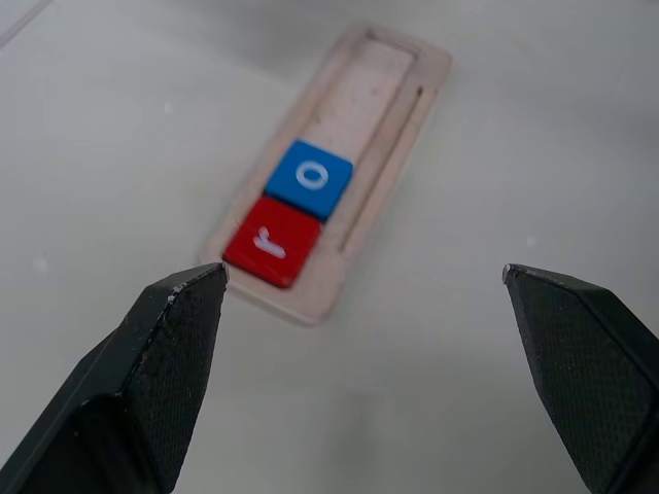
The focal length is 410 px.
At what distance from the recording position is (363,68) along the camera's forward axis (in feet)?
0.69

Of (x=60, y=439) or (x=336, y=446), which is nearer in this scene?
(x=60, y=439)

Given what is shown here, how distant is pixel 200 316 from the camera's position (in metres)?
0.08

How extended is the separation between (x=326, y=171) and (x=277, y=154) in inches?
1.00

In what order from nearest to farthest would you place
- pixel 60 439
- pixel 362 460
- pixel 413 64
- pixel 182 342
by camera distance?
pixel 60 439
pixel 182 342
pixel 362 460
pixel 413 64

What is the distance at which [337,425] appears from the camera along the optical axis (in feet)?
0.45

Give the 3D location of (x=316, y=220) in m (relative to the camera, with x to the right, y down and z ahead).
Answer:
(-0.005, -0.012, 0.169)

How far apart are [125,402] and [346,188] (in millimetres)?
137

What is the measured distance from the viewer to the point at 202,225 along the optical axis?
0.561 feet

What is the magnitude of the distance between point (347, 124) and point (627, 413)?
0.16 m

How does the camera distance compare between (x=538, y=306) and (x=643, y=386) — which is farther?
(x=538, y=306)

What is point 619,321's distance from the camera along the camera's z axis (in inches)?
2.63

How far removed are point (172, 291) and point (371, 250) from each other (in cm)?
10.5

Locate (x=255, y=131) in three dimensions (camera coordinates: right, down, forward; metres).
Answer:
(-0.035, -0.056, 0.192)

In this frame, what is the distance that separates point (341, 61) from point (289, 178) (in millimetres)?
79

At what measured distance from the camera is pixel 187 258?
165 millimetres

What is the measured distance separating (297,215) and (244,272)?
0.03 m

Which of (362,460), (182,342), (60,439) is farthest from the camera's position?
(362,460)

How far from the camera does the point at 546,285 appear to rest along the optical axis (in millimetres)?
84

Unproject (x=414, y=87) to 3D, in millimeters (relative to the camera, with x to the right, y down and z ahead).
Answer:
(43, -82, 205)

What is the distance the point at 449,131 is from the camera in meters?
0.19

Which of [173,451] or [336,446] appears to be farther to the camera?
[336,446]

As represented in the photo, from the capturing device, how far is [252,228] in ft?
0.54
